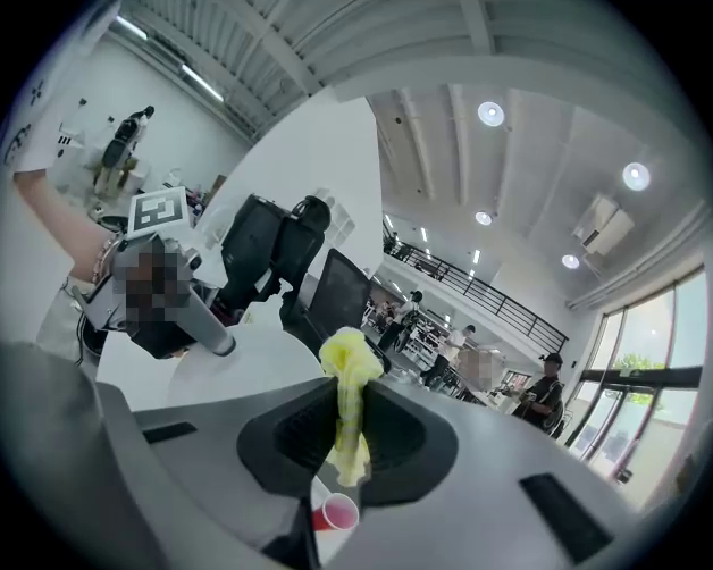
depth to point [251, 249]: 120 centimetres
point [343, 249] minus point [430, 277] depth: -216 centimetres
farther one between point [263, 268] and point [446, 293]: Point [446, 293]
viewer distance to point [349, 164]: 250 centimetres
